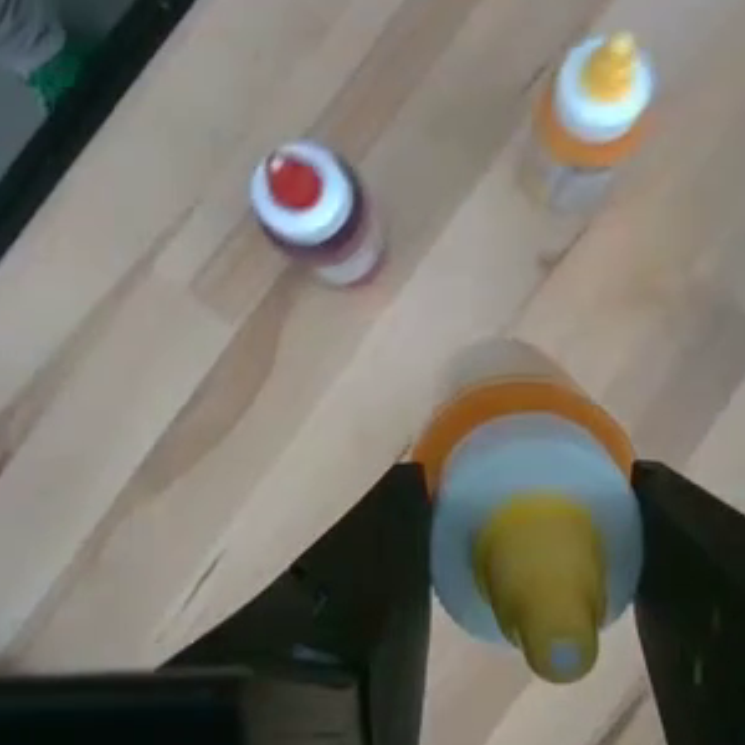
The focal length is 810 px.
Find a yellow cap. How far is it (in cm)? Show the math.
Position in the image: (540, 552)
Opposite edges: (480, 587), (604, 587)
Size in pixels = 604 - 480 = 124 px
True size: about 1.5 cm
Depth = focal length * true size / size in pixels = 810 * 1.5 / 124 = 9.8 cm
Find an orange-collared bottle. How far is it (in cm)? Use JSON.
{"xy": [597, 100], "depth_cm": 23.1}
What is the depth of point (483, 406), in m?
0.12
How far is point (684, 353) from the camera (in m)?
0.33
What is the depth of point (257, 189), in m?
0.23
